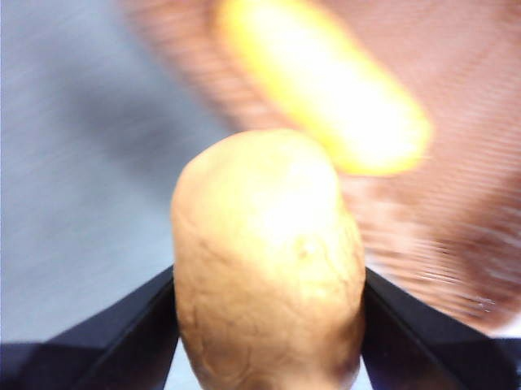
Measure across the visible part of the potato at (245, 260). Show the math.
True size ~ 5.1 cm
Edge pixels: (174, 263), (363, 257)
Apparent size = sqrt((363 - 174)**2 + (263 - 257)**2) = 189 px
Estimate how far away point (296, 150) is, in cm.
9.5
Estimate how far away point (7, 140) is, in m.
0.28
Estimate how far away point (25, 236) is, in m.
0.27
